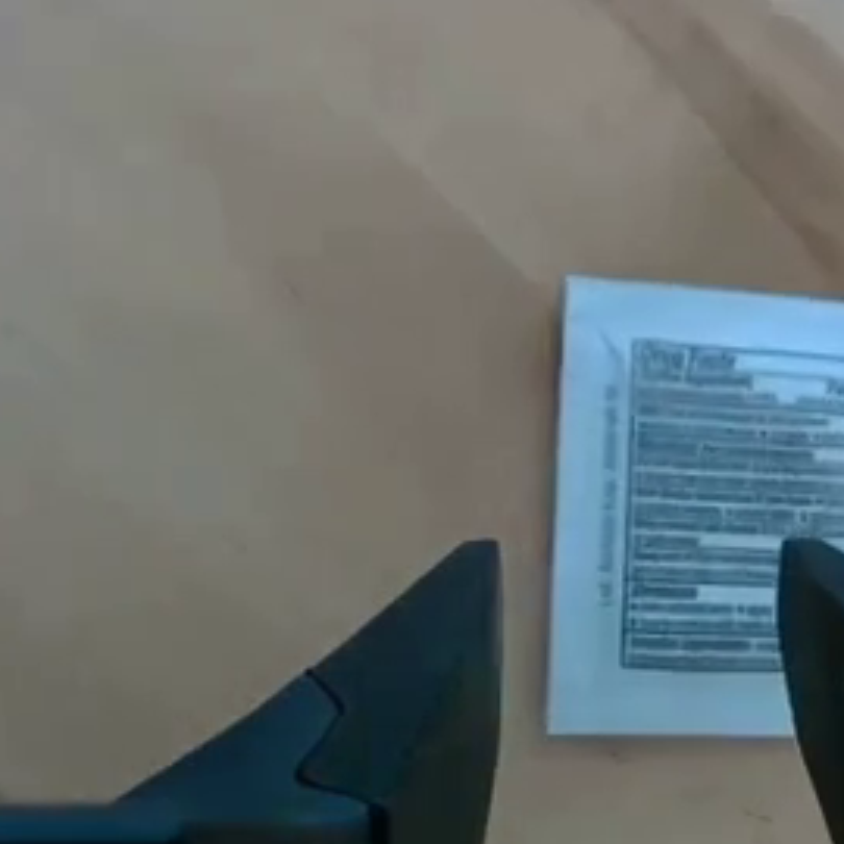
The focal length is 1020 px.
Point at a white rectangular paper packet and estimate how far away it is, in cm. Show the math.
Position in the image: (748, 401)
Edge pixels: (741, 737), (759, 294)
Span in pixels = √((759 − 741)² + (737 − 294)²) = 443 px
Physical span ≈ 5.7 cm
Distance from the camera = focal length × physical span ÷ span in pixels = 1020 × 5.7 ÷ 443 = 13.1 cm
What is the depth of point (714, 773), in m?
0.127
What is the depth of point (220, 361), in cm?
12.1
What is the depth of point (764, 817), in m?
0.127
